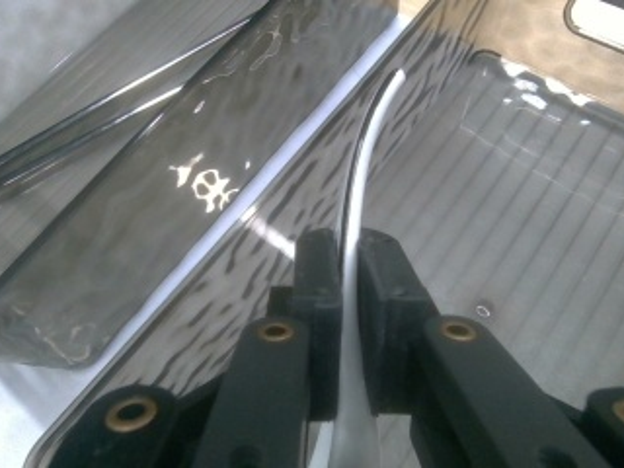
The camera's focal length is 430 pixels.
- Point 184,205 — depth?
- About 174 millimetres.
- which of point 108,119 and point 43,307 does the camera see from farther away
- Point 108,119.
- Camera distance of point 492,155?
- About 208 millimetres.
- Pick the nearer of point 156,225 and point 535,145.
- Point 156,225.
